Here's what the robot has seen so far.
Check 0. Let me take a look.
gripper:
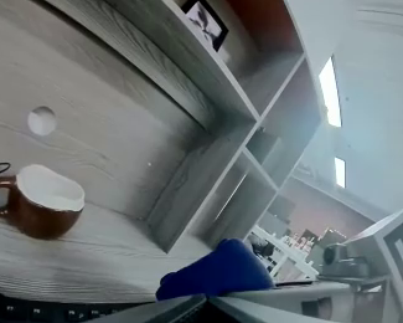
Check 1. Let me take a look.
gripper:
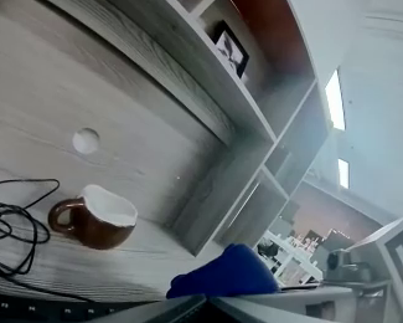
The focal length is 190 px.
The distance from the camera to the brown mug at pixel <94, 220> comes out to 21.6 cm.
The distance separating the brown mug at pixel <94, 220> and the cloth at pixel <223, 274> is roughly 17.7 cm.
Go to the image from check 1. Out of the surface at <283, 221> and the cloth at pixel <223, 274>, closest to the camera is the cloth at pixel <223, 274>.
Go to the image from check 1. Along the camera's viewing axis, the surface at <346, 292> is 9.4 cm out.
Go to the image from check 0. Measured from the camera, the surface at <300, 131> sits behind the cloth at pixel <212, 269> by 44.8 cm.
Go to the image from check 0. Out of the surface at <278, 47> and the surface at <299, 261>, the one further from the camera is the surface at <299, 261>.
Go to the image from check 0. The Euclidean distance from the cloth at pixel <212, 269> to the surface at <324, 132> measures 398.8 cm.
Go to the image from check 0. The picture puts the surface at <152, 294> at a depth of 21.9 cm.
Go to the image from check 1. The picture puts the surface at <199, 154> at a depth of 49.5 cm.
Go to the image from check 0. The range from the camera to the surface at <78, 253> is 20.6 cm.
